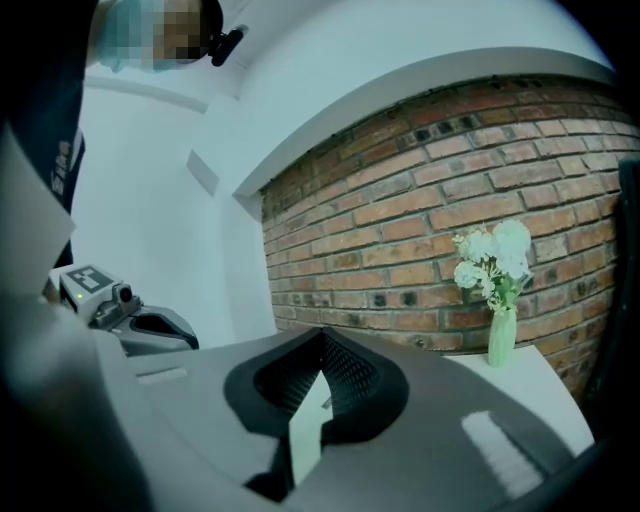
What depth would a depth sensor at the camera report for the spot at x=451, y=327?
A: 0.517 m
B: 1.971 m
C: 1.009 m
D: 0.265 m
D
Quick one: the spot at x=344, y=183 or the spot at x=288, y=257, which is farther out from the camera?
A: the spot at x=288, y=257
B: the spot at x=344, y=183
A
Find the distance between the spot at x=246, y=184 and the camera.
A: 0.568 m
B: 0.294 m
A
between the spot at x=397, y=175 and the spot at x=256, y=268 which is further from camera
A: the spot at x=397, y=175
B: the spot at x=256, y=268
B
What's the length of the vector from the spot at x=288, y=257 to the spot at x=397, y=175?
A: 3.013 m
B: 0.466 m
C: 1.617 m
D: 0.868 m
B
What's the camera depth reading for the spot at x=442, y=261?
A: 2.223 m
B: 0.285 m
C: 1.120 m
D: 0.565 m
B
